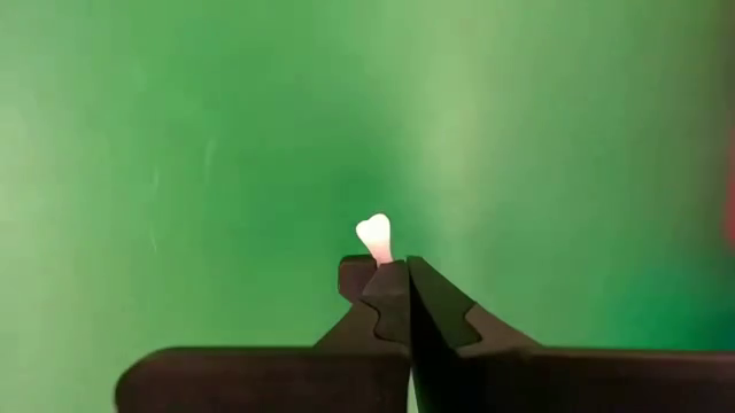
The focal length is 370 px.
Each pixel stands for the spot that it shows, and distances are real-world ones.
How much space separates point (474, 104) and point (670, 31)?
0.09 meters

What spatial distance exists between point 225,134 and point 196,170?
0.02m

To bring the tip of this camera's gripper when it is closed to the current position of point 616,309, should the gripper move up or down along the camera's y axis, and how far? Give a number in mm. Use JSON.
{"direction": "down", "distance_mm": 27}

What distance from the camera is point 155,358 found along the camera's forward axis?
35 mm

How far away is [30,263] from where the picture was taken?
0.498 feet

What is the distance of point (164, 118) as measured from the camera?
15.4 cm

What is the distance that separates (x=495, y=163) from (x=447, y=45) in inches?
2.13

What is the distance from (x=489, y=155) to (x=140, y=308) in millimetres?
164

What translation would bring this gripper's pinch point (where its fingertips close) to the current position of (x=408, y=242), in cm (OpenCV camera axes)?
(0.6, -0.3, 5.1)

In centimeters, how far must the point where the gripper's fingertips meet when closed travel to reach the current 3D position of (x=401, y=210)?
5.4

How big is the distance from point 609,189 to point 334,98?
12.6cm

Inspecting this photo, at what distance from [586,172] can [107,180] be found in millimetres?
203

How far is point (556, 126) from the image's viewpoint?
0.16m

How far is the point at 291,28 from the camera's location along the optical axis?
0.15m

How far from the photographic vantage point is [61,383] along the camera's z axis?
0.16 metres

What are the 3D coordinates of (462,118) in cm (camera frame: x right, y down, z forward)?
(3.9, -3.8, 15.9)

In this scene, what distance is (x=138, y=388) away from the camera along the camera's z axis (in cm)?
3.5

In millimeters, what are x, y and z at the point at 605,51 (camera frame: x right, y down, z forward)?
(101, -67, 159)

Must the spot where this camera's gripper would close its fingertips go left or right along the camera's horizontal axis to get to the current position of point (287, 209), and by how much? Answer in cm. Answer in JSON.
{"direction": "left", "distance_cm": 4.6}

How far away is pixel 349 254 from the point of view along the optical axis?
0.16m

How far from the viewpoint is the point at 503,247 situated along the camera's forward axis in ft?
0.53

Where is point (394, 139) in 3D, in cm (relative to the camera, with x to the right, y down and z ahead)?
(1.0, -2.9, 15.9)
